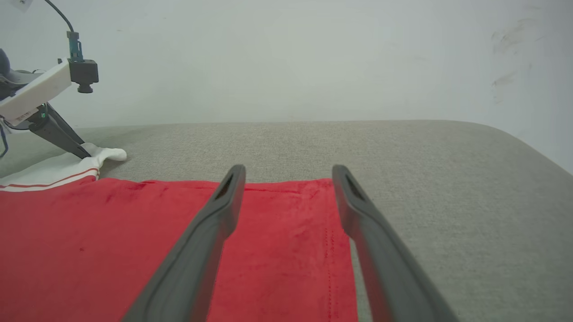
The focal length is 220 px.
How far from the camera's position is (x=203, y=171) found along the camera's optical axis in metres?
0.259

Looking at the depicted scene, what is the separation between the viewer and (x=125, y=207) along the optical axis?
215 millimetres

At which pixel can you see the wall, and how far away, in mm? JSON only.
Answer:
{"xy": [287, 57], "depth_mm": 483}

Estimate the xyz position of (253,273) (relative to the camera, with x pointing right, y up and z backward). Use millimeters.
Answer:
(-23, -83, -158)

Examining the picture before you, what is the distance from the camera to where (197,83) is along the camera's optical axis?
0.531 meters

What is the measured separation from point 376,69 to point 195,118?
1.503 ft

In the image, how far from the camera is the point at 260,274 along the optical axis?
0.516 feet

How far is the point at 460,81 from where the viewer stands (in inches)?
18.90

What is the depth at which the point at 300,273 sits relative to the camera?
6.16 inches

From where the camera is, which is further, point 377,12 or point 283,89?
point 283,89

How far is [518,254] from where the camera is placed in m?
0.162

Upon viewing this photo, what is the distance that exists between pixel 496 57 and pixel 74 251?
74.7 cm

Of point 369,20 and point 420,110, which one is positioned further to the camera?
point 420,110

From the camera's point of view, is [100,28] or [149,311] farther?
[100,28]

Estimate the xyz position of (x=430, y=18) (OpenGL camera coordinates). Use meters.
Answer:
(0.288, 0.278, -0.422)

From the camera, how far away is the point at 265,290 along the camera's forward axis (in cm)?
14.9

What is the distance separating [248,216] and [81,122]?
2.373ft

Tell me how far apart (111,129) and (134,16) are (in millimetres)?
260
